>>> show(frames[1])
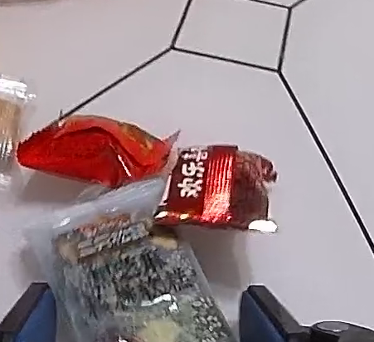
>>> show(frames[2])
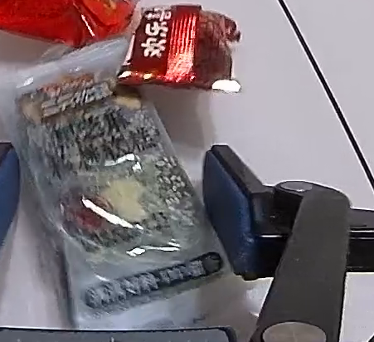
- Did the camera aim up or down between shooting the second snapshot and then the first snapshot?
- Up.
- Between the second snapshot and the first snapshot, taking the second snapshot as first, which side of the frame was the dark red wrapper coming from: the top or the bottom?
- The top.
